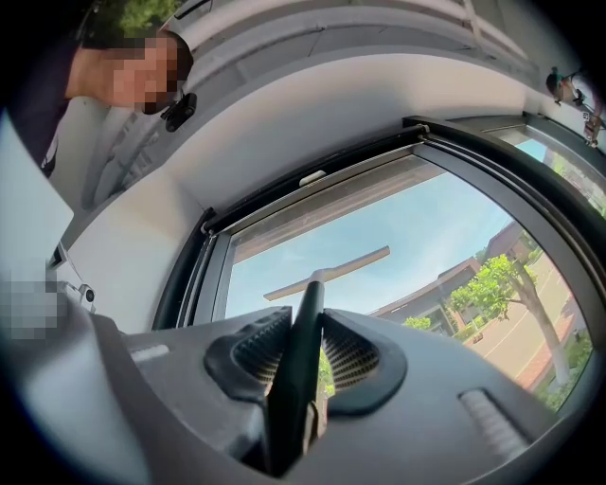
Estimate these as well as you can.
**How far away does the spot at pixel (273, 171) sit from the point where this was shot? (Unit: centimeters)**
47.3 centimetres

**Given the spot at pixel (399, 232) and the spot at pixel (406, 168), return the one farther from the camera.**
The spot at pixel (406, 168)

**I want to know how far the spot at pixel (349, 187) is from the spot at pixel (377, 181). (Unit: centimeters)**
8.7 centimetres

